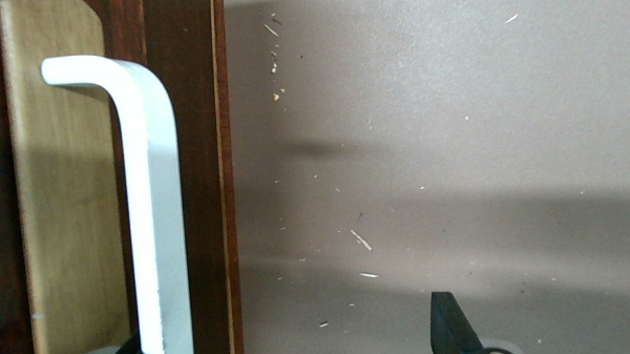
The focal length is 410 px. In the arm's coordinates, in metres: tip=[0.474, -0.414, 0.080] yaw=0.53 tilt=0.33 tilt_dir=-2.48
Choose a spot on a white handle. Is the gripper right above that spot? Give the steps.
White handle: at (152, 212)
Where the gripper would land: (370, 235)
Gap right in the picture ≈ -0.015 m
Gap up in the picture ≈ 0.055 m
Picture right, in the arm's axes = (cos(yaw), sin(yaw)) = (cos(0.53), sin(0.53)) = (0.863, 0.506)
Picture up, in the arm's axes = (-sin(yaw), cos(yaw)) = (-0.506, 0.863)
Move = gap right × picture right + gap up × picture up = -0.015 × (0.863, 0.506) + 0.055 × (-0.506, 0.863) = (-0.041, 0.040) m
New position = tip + move = (0.474, -0.414) + (-0.041, 0.040) = (0.433, -0.374) m
Length of the move = √((-0.041)² + 0.040²) = 0.057 m
Lined up (within 0.02 m)? 0.057 ≥ 0.02, so no
